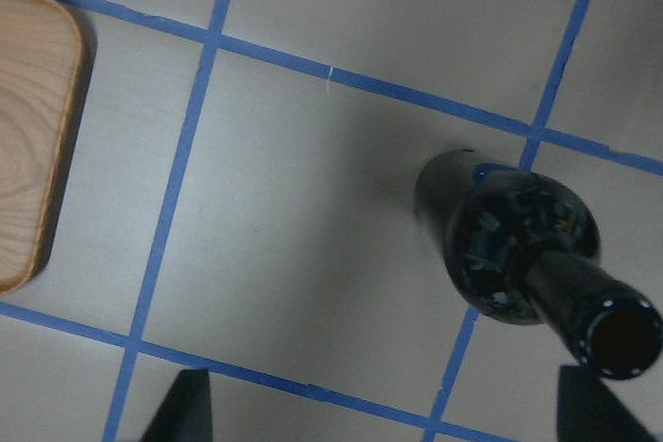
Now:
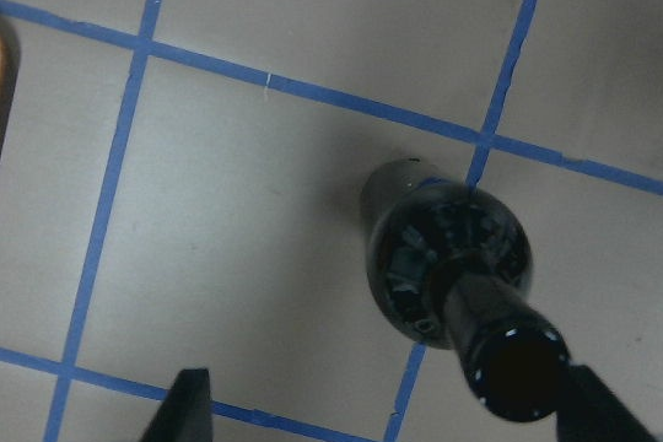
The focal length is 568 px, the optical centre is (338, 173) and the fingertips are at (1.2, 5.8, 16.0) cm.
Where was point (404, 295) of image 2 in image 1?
[485, 274]
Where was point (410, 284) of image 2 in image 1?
[488, 264]
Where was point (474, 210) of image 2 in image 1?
[545, 197]
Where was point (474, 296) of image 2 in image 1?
[564, 273]
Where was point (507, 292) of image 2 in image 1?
[595, 270]
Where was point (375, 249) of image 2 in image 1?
[453, 233]
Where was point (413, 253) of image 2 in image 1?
[490, 236]
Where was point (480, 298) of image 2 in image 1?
[571, 276]
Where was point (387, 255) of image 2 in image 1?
[465, 239]
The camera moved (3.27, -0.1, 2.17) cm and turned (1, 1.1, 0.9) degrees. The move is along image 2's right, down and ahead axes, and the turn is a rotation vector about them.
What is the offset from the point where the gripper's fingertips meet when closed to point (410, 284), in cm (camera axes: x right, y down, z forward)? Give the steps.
In image 1: (488, 264)
Lens distortion: small
With the camera's turn undone = (488, 264) rotated by (-1, -1.1, -0.9) degrees = (478, 271)
Parallax in x = 478 - 410 = 68 px
Pixels from centre = 478 - 338 = 140 px
Depth = (focal length * move right - pixels from centre * move ahead) / parallax = (568 * 3.27 - 140 * 2.17) / 68 = (1857.36 - 303.8) / 68 = 1553.56 / 68 = 22.8 cm
Right of the camera = (x - centre x) * depth / focal length = (410 - 338) * 22.8 / 568 = 2.9 cm
Down from the camera = (y - centre y) * depth / focal length = (284 - 173) * 22.8 / 568 = 4.5 cm
From the fingertips = (right, down, depth) - fingertips = (2.9, 4.5, 22.8) - (1.2, 5.8, 16.0) = (1.7, -1.3, 6.8) cm
Is that point where the fingertips would close? no
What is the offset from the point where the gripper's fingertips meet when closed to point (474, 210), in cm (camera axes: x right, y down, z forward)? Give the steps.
In image 1: (545, 197)
Lens distortion: small
With the camera's turn undone = (545, 197) rotated by (-1, -1.1, -0.9) degrees = (533, 204)
Parallax in x = 533 - 474 = 59 px
Pixels from centre = 533 - 338 = 195 px
Depth = (focal length * move right - pixels from centre * move ahead) / parallax = (568 * 3.27 - 195 * 2.17) / 59 = (1857.36 - 423.15) / 59 = 1434.21 / 59 = 24.3 cm
Right of the camera = (x - centre x) * depth / focal length = (474 - 338) * 24.3 / 568 = 5.8 cm
Down from the camera = (y - centre y) * depth / focal length = (210 - 173) * 24.3 / 568 = 1.6 cm
From the fingertips = (right, down, depth) - fingertips = (5.8, 1.6, 24.3) - (1.2, 5.8, 16.0) = (4.6, -4.2, 8.3) cm
Is that point where the fingertips would close? no
